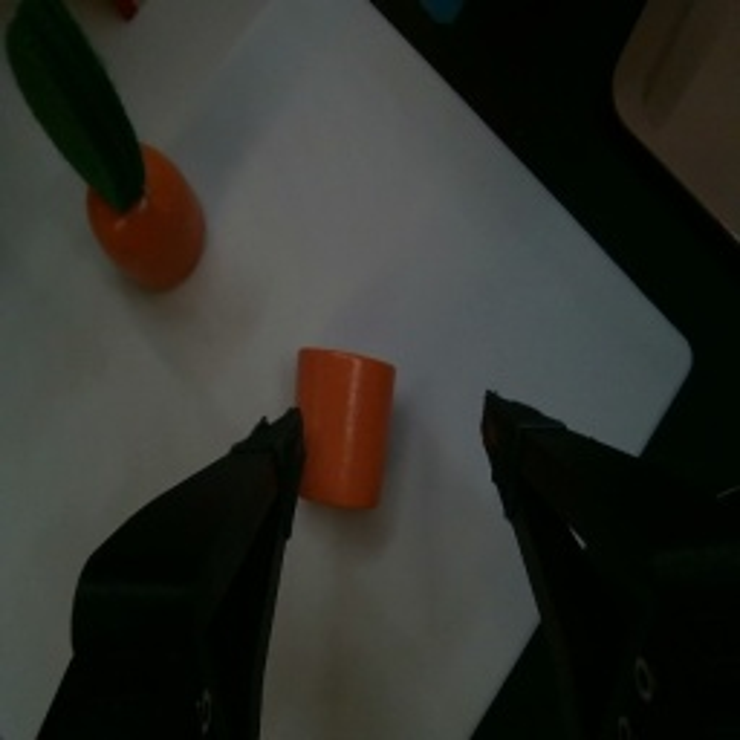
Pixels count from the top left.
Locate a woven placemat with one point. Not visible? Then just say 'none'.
none

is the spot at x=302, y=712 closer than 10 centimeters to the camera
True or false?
false

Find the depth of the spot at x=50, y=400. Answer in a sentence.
It's about 21.4 centimeters away.

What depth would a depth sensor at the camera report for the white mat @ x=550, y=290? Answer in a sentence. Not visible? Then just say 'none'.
The white mat @ x=550, y=290 sits about 21.0 centimeters away.

